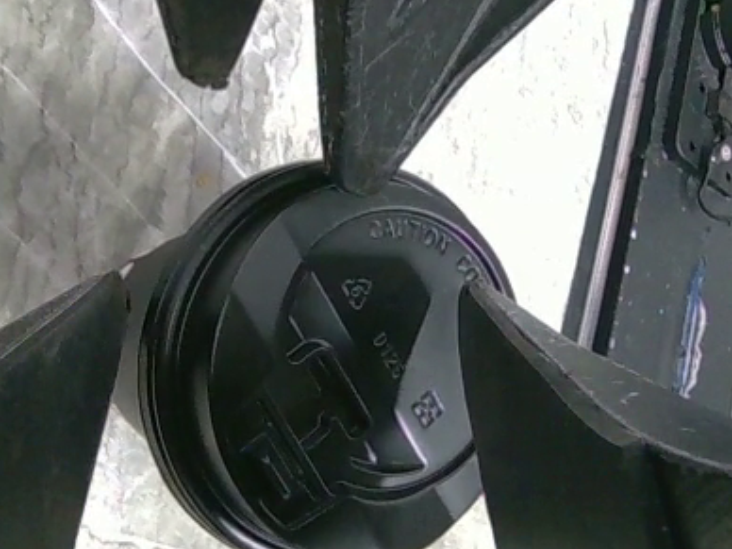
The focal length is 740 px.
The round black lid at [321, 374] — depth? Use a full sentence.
The round black lid at [321, 374] sits 5.9 inches from the camera.
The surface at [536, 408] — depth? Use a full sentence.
The surface at [536, 408] sits 3.9 inches from the camera.
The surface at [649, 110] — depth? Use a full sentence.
The surface at [649, 110] sits 16.9 inches from the camera.
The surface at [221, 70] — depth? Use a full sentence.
The surface at [221, 70] sits 7.0 inches from the camera.
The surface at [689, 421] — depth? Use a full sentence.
The surface at [689, 421] sits 3.3 inches from the camera.
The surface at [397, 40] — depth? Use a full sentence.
The surface at [397, 40] sits 4.9 inches from the camera.
